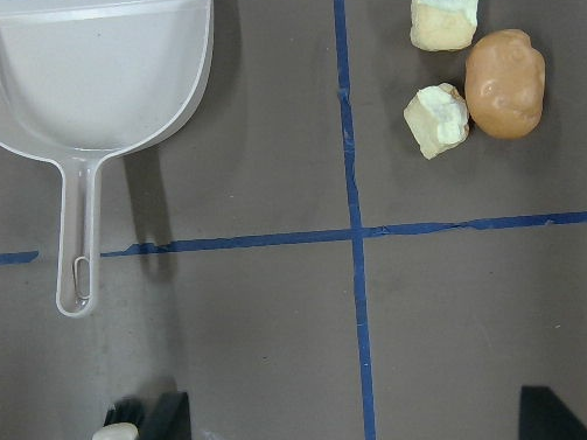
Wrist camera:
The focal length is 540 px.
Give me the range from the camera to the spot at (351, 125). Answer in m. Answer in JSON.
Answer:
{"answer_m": 0.500}
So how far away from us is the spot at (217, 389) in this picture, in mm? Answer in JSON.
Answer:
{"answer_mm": 514}
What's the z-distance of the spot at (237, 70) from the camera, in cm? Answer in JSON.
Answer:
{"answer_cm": 50.6}
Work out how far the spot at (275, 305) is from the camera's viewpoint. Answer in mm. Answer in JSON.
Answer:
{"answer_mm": 508}
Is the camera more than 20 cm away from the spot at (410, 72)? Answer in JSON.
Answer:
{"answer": true}
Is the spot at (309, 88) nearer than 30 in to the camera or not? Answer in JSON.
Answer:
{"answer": true}
